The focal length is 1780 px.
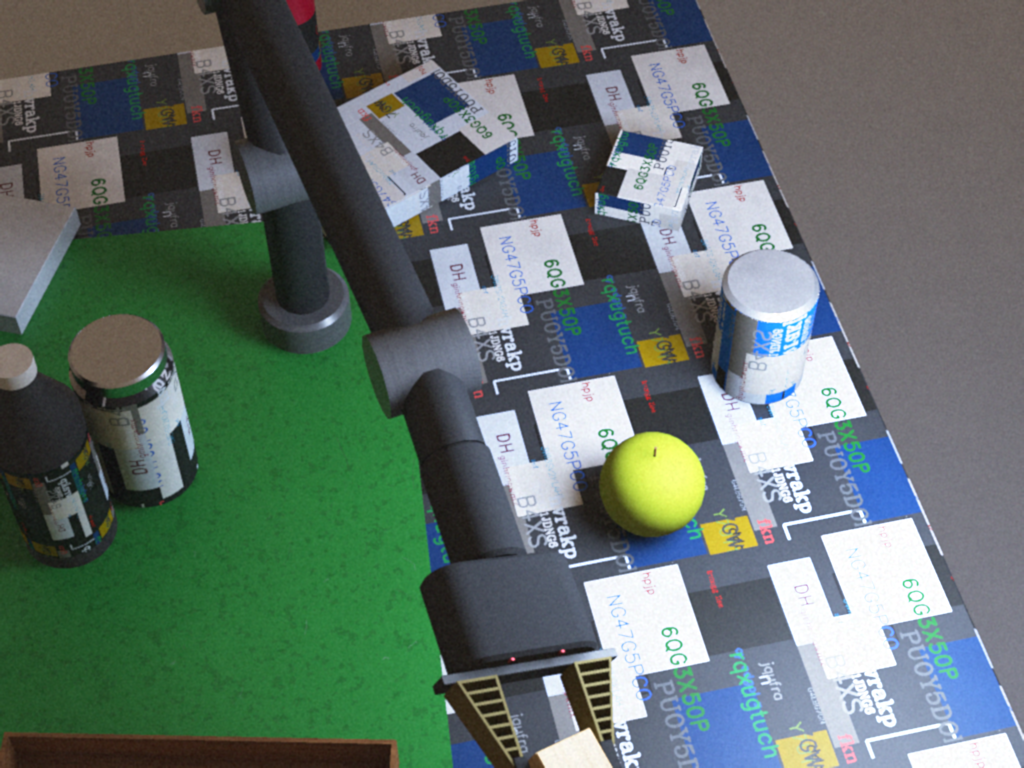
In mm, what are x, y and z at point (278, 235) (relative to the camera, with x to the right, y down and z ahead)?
(-179, -114, 1362)

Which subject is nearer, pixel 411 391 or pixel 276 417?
pixel 411 391

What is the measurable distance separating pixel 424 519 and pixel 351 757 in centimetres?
20.9

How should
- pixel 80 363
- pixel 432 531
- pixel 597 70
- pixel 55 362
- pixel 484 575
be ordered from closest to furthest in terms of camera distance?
pixel 484 575 < pixel 80 363 < pixel 432 531 < pixel 55 362 < pixel 597 70

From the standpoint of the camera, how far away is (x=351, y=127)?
157.8cm

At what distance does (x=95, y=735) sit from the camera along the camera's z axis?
3.947 feet

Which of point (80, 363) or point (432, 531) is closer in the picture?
point (80, 363)

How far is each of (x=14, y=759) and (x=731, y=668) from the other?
1.653ft

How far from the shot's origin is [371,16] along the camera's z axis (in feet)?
9.605

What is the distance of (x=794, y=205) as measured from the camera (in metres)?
2.656

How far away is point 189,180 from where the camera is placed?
157.9cm

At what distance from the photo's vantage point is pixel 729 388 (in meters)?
1.415

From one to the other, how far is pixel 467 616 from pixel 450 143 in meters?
0.641

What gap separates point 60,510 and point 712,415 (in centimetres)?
50.7

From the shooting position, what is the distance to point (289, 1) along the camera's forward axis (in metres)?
1.591

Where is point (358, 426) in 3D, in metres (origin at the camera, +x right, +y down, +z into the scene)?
(-0.121, 0.034, 1.406)

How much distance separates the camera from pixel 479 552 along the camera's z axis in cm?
105.4
